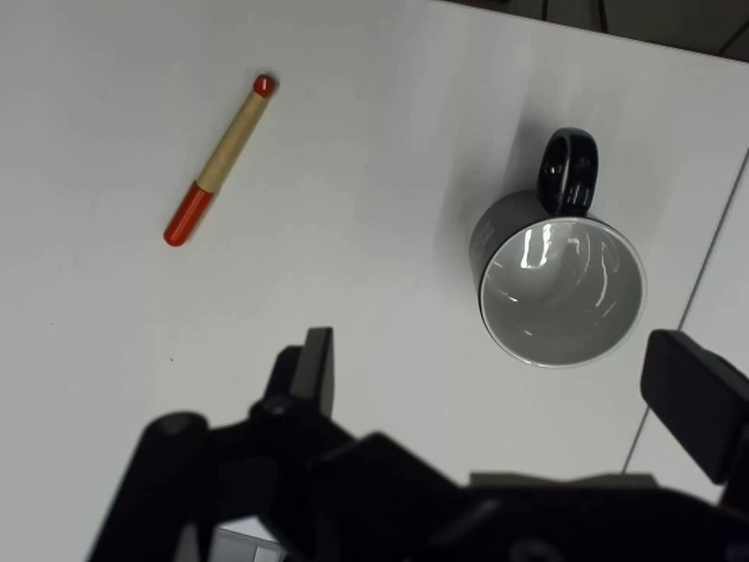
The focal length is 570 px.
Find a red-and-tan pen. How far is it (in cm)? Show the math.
Pixel: (221, 162)
Edge pixels: (171, 245), (273, 75)
Size in pixels = sqrt((273 - 171)^2 + (245 - 75)^2) = 198 px
True size ≈ 13.6 cm
Depth = focal length * true size / size in pixels = 570 * 13.6 / 198 = 39.2 cm
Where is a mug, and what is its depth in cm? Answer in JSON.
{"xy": [560, 304], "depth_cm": 37.2}
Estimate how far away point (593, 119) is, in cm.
36.5
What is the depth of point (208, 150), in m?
0.393
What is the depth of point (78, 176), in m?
0.406
